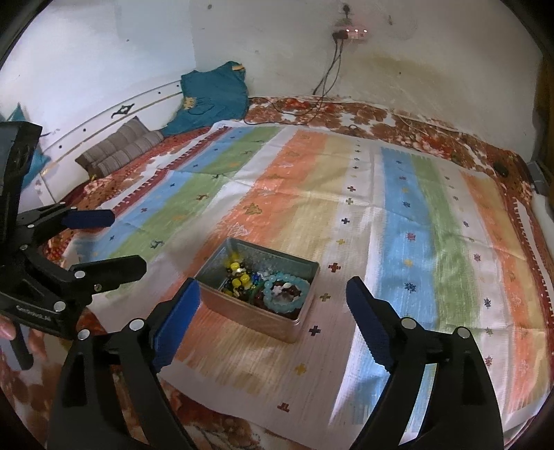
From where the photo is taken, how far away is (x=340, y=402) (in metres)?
0.170

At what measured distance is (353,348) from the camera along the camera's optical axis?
22.0 centimetres

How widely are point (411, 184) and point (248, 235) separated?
45.5 cm

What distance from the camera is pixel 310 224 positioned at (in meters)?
0.408

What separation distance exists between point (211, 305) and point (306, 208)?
27.3 centimetres

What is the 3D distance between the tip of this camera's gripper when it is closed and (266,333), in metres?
0.157

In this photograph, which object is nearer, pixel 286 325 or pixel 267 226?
pixel 286 325

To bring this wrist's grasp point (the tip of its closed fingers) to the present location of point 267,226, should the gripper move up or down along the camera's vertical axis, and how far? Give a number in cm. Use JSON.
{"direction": "up", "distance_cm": 3.7}

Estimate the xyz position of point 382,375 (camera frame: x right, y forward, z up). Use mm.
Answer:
(135, 199, -190)

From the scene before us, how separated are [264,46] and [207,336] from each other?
128.0 centimetres

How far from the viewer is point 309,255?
1.166 ft

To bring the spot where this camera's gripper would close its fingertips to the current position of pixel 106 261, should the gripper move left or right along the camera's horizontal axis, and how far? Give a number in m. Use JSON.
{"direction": "left", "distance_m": 0.101}

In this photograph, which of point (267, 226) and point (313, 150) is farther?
point (313, 150)

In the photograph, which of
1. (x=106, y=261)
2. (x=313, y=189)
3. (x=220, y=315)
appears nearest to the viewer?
(x=106, y=261)

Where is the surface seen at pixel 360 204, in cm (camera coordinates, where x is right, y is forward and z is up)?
(18.1, 43.1, 4.8)

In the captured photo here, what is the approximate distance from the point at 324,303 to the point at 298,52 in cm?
113.2

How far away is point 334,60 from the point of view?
777 millimetres

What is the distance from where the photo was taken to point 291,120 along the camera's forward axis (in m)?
0.845

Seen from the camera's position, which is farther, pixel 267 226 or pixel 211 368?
pixel 267 226

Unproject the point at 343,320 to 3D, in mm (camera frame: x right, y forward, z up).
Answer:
(89, 253, -125)

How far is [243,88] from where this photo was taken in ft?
3.341

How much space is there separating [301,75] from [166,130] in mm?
742

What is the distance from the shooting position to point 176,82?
96.7 centimetres

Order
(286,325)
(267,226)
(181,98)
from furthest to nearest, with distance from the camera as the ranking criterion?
(181,98) → (267,226) → (286,325)

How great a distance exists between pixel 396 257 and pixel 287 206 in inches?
9.54

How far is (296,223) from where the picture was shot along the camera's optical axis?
0.413 meters

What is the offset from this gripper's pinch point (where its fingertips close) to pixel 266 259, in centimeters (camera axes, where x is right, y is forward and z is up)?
(-1.5, 17.2, -1.0)
